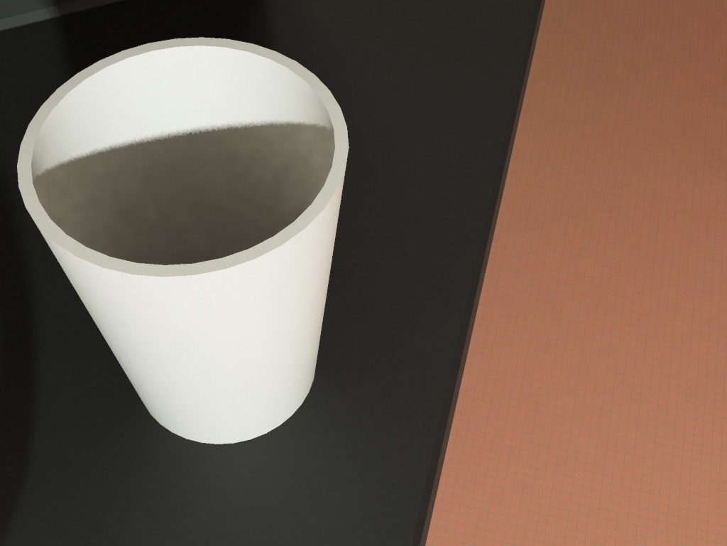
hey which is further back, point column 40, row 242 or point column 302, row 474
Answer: point column 40, row 242
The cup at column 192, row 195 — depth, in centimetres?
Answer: 29.3
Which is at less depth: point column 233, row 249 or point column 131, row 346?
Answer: point column 131, row 346
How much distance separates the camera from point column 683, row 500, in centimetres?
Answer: 100.5
